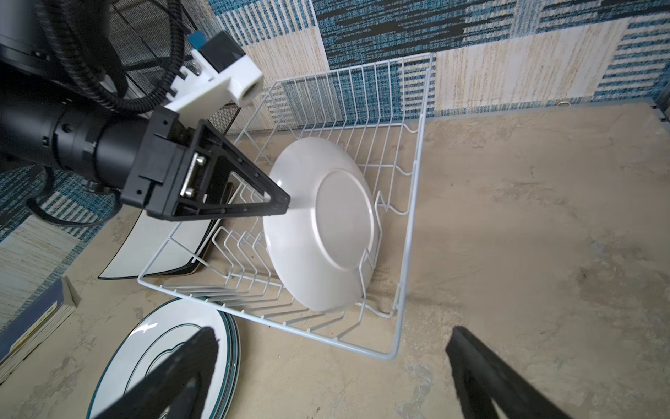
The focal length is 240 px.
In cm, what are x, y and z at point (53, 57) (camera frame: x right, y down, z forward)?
(-16.7, -8.5, 14.0)

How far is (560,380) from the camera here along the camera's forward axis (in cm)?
23.4

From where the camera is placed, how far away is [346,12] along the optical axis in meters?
0.427

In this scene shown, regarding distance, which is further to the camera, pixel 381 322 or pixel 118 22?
pixel 118 22

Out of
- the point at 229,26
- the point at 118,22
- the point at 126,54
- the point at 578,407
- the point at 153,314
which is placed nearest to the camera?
the point at 578,407

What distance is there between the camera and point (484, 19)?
0.385 metres

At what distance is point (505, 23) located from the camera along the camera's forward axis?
380 millimetres

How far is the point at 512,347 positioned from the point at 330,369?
20.3 centimetres

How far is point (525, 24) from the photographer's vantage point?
14.77 inches

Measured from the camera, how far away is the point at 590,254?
0.284 meters

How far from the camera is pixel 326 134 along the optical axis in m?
0.567

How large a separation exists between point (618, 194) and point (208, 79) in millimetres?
491

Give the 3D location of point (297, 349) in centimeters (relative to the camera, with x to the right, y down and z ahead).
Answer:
(-4.9, 17.2, 31.6)

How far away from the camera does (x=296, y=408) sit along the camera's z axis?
0.282 meters

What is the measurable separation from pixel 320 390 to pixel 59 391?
0.447m

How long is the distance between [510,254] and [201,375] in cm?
35.2

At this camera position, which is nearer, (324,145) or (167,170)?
(167,170)

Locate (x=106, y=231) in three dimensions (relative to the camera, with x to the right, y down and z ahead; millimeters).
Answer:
(-584, 52, 607)

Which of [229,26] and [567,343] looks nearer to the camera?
[567,343]

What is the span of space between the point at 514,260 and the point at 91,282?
784 millimetres

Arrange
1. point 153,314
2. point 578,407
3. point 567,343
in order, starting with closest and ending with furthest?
1. point 578,407
2. point 567,343
3. point 153,314

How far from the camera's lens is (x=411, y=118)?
21.25 inches

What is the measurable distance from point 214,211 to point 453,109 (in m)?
0.513
